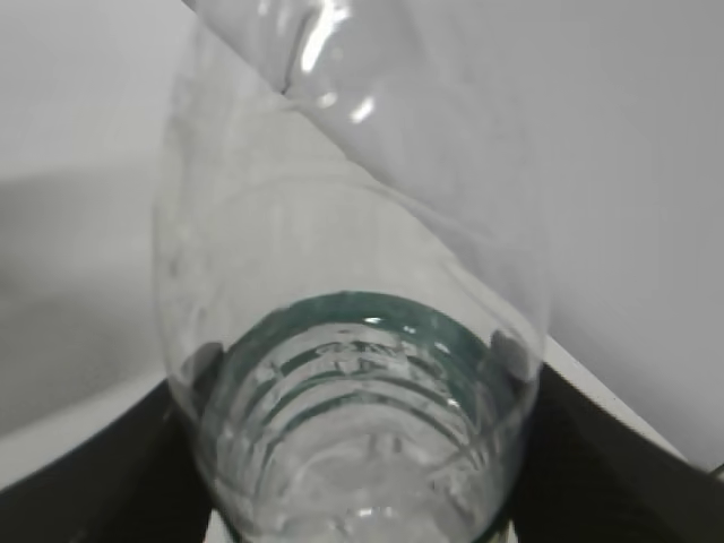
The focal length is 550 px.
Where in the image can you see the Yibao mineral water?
(352,341)

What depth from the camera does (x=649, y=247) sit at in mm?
306

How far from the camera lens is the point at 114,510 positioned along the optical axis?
0.07 meters

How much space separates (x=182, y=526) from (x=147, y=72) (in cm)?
39.9

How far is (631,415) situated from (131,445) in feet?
1.01

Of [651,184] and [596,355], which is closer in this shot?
[651,184]

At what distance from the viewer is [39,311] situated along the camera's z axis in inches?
10.16

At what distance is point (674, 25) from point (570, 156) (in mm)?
81

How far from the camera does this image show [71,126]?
35.4 cm

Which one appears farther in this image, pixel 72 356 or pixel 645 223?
pixel 645 223

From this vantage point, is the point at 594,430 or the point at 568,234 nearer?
the point at 594,430

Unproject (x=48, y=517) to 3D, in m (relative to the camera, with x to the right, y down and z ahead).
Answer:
(-0.035, 0.030, 0.062)

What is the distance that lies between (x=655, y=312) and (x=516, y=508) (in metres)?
0.26

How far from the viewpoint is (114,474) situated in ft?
0.24

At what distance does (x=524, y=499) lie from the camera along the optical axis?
0.324 feet

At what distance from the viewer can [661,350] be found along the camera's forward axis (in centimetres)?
32.2

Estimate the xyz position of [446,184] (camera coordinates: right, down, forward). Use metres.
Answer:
(0.053, -0.043, 0.359)

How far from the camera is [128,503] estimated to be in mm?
69
